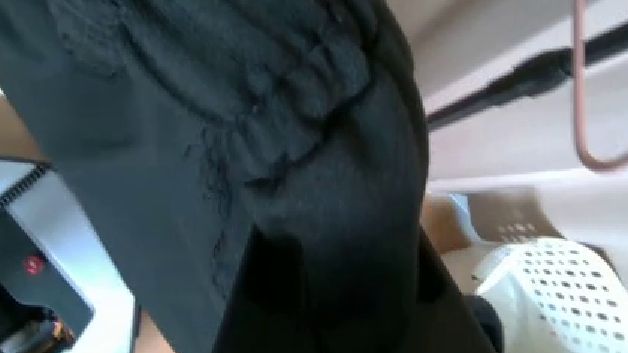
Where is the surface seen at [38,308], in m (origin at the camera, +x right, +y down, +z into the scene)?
(-0.485, 0.233, 0.819)

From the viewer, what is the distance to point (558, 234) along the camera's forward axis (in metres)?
0.988

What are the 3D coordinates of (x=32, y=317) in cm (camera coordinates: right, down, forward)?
(-49.4, 24.8, 81.6)

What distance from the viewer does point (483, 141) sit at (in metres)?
0.952

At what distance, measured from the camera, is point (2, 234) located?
2.573 ft

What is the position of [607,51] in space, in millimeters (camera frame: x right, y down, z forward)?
(211, -90, 355)

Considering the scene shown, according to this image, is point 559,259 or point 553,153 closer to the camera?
point 553,153

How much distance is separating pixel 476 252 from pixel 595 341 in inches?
12.37

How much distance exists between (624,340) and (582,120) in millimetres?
565

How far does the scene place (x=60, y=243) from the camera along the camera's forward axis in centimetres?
80.6

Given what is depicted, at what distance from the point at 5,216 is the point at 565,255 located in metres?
1.076

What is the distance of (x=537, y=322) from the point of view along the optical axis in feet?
4.020

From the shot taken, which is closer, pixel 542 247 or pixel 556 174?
pixel 556 174

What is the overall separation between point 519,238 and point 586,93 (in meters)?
0.491

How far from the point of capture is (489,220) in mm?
1166

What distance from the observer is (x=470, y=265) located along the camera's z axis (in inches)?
40.22

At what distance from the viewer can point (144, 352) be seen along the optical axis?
1081 millimetres

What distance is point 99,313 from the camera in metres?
0.813

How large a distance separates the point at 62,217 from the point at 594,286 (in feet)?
3.456

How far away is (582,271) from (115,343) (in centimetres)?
92.6
